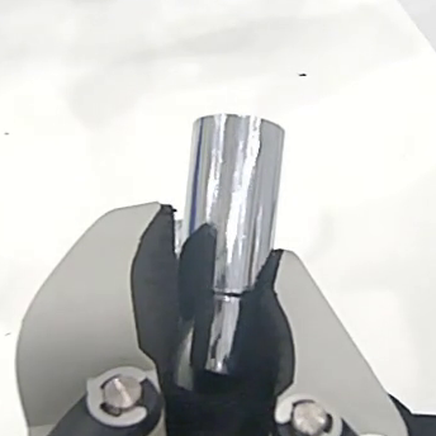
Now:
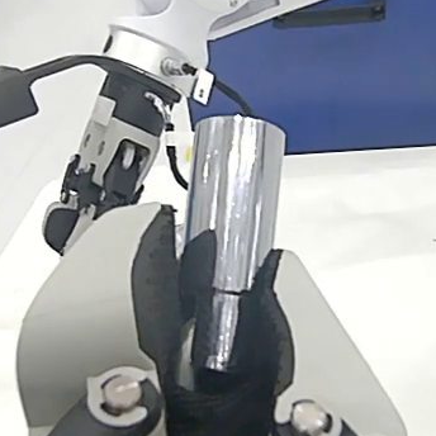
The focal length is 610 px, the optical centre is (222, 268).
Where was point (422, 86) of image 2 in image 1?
out of view
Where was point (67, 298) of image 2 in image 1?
moved
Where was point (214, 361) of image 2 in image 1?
moved
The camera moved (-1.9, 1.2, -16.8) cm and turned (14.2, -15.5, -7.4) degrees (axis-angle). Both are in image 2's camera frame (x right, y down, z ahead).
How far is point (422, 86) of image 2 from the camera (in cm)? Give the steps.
Same point in image 1: out of view, so can't triangulate
Depth by eye ≈ 78.5 cm
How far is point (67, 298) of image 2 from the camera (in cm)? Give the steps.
Same point in image 1: it moved, so can't triangulate
Depth by eye ≈ 11.2 cm
